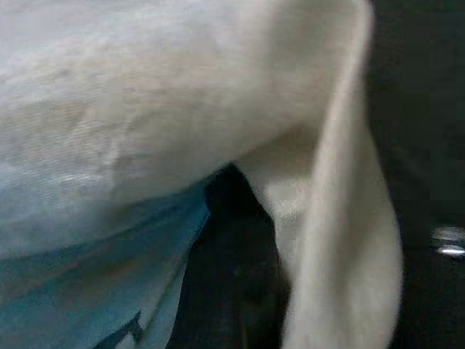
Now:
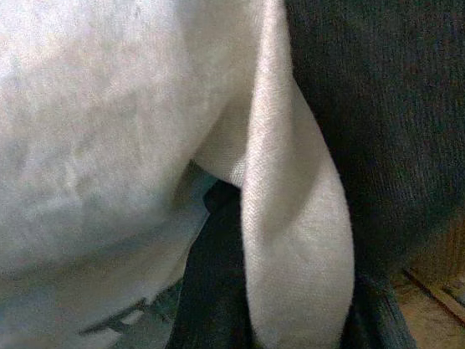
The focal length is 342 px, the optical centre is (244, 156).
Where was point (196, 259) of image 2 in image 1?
on the gripper
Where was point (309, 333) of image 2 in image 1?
out of view
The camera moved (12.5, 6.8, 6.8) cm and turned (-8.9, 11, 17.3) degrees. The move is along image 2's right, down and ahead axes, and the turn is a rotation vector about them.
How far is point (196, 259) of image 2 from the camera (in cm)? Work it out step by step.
Match in image 1: it moves with the camera, so can't triangulate
Estimated depth ≈ 6.3 cm
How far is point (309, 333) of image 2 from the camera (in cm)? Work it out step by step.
Match in image 1: out of view, so can't triangulate
Estimated depth ≈ 5.8 cm
